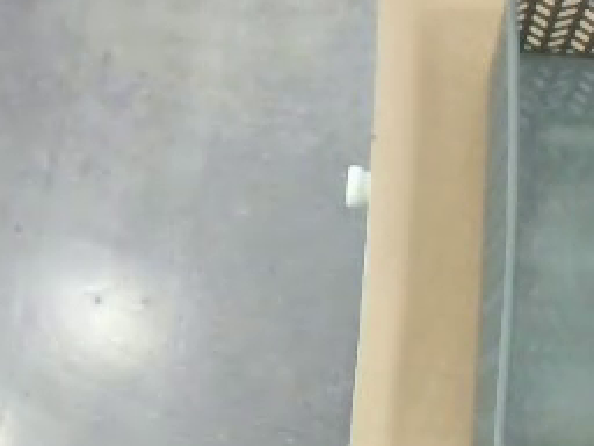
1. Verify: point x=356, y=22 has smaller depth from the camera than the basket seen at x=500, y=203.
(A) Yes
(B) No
B
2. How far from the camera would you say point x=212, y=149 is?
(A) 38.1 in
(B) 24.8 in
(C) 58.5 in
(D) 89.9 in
C
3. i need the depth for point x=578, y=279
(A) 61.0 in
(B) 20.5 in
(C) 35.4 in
B
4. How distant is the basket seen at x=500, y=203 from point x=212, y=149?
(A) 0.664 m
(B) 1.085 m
B
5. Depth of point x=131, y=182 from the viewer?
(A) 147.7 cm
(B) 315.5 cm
A
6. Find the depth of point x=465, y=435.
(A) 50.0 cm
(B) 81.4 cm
A
